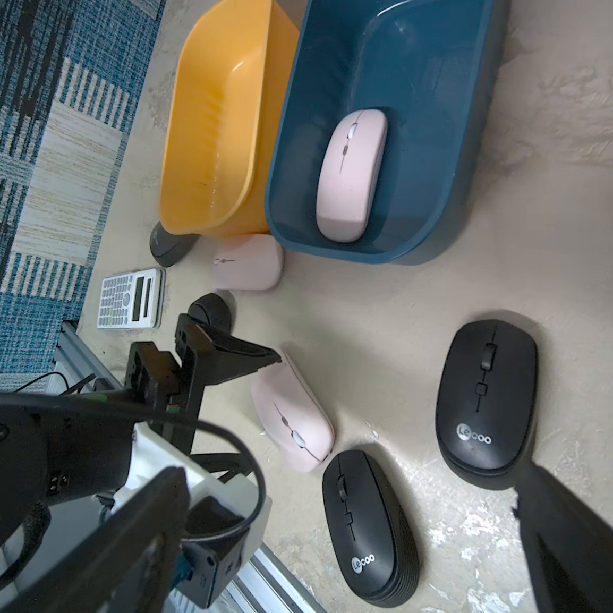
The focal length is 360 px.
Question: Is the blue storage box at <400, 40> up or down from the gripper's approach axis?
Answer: up

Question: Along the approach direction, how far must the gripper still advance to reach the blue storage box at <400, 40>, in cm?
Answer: about 32.8 centimeters

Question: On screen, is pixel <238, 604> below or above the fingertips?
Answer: below

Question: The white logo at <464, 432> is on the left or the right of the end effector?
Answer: right

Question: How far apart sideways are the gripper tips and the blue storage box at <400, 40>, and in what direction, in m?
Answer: 0.043 meters to the right

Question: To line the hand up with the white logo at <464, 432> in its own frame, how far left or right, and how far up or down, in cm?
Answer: 6.9 centimeters to the right and 8.3 centimeters down

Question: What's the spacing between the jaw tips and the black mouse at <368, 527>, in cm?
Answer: about 18.8 centimeters

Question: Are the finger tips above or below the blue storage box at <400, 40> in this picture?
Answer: below

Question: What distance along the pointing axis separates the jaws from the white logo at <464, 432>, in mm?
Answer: about 99 millimeters

